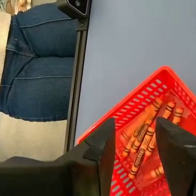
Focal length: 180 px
**Question:** how far ahead along the gripper direction is the red tray at (190, 125)
In centimeters, please. Answer in JSON.
**Answer:** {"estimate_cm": 10.1}

**Question:** To center the gripper on the red tray at (190, 125), go left or right? Answer in JSON.
**Answer:** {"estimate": "right"}

